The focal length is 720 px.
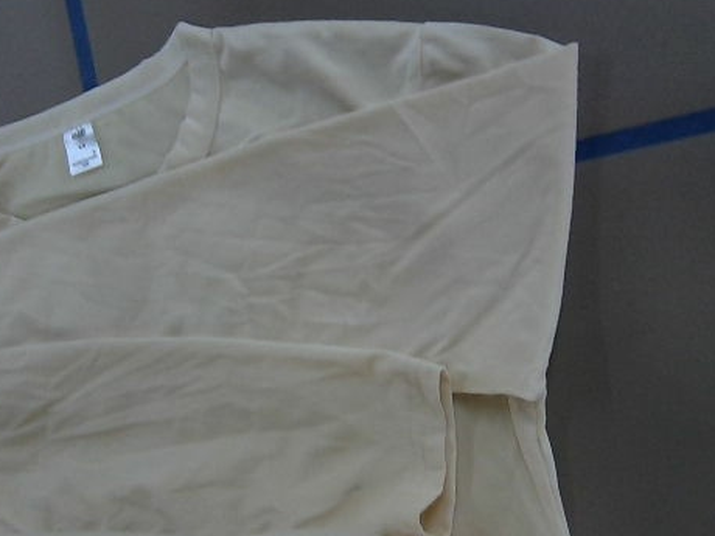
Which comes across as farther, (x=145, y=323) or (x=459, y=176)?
(x=145, y=323)

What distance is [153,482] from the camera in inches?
15.86

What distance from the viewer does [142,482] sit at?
0.406 m

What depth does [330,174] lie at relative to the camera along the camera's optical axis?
1.168ft

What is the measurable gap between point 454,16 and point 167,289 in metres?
0.204

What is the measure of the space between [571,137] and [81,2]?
10.95 inches

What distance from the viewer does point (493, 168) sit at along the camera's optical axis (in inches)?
12.92

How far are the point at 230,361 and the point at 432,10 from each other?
0.668 ft

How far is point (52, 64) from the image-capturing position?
414 mm

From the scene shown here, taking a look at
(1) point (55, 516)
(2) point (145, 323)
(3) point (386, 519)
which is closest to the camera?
(3) point (386, 519)

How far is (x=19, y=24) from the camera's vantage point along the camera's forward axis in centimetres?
42.0

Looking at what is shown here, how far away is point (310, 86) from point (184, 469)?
0.705ft

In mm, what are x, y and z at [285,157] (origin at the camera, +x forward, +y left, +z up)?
(364, 36, 56)

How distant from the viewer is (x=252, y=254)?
37.2cm

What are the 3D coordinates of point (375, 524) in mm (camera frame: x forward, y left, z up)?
(359, -9, -127)

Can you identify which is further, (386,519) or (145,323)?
(145,323)

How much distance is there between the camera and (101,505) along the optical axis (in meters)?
0.414

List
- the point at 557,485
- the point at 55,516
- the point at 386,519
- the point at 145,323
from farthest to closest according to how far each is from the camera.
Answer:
1. the point at 55,516
2. the point at 145,323
3. the point at 386,519
4. the point at 557,485

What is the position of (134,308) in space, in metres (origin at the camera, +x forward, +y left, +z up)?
(0.399, 0.121, -0.022)

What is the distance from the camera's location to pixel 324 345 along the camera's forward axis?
36.2 centimetres

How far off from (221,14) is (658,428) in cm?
29.5

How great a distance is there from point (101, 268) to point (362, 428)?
0.556ft
